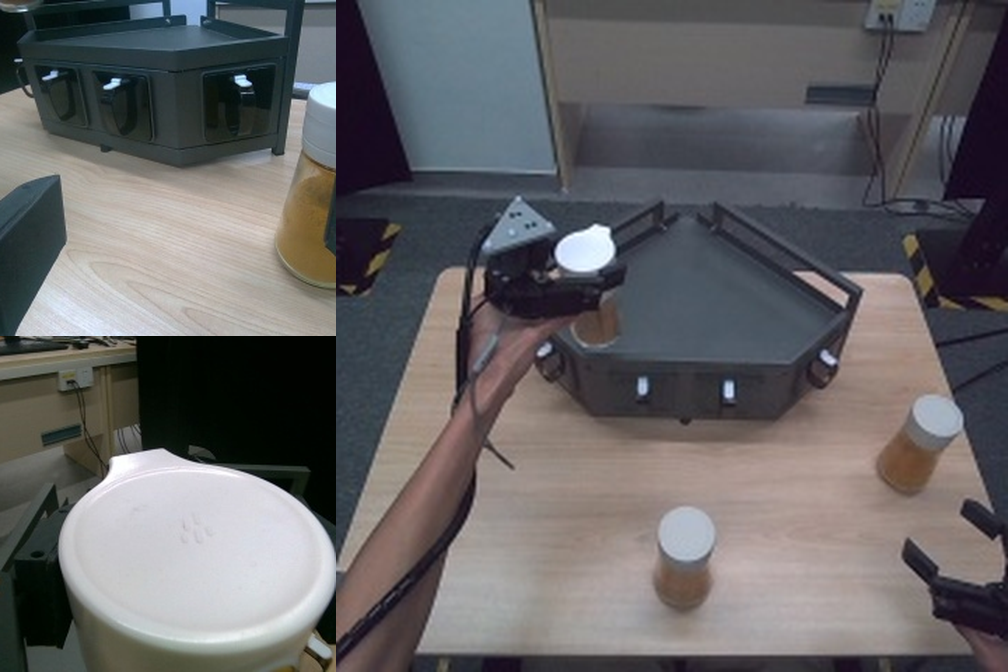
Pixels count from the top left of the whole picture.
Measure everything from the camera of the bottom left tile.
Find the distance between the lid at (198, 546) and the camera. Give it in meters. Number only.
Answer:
0.073
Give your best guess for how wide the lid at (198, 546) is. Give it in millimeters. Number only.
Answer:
63
